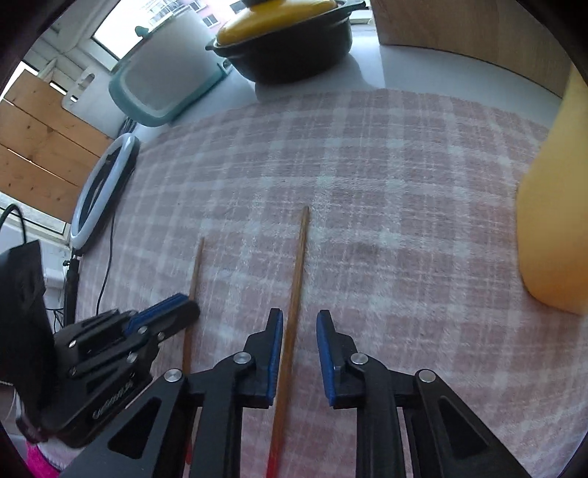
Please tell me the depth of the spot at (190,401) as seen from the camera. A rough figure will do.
6 cm
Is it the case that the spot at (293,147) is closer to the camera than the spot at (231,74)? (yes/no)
Yes
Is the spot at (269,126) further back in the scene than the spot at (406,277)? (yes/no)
Yes
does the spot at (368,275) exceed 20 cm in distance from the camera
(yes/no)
No
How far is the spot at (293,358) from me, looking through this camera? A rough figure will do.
13 cm
